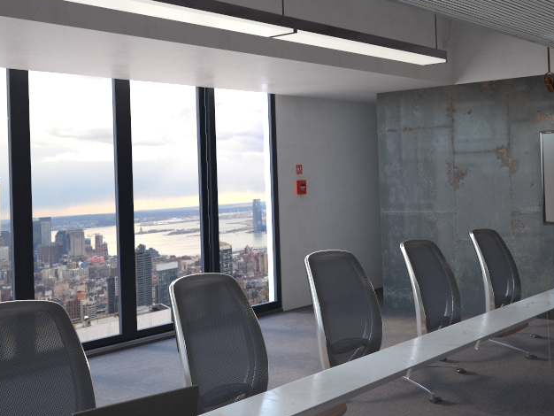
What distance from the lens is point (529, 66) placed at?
819cm

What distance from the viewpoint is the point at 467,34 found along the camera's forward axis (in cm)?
860

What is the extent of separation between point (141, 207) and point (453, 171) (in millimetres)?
3497

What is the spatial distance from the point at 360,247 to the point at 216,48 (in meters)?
5.45

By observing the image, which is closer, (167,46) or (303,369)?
(167,46)

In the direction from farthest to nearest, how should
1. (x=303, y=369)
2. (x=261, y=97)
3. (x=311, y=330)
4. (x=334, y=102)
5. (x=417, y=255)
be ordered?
(x=334, y=102)
(x=261, y=97)
(x=311, y=330)
(x=303, y=369)
(x=417, y=255)

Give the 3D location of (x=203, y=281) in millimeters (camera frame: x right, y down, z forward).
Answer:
(-319, 317, 3394)

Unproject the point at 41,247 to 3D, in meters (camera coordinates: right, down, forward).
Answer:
(-2.06, 0.34, 6.82)

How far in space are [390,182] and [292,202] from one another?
1.19 meters

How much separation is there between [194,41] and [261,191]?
3.70 metres

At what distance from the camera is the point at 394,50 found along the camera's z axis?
5.63m

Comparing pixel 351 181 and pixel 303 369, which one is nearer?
pixel 303 369

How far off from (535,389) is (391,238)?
6312 mm

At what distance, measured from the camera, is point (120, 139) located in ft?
24.6

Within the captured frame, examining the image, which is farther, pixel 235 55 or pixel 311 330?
pixel 311 330

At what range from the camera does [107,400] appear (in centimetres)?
574

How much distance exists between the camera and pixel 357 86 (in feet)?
28.0

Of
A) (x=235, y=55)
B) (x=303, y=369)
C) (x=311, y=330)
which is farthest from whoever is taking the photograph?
(x=311, y=330)

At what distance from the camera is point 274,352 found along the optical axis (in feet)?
23.5

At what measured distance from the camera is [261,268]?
9074mm

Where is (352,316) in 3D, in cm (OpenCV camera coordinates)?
(40, 57, 421)

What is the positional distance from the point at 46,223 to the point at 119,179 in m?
0.90

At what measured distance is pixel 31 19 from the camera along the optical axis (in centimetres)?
448
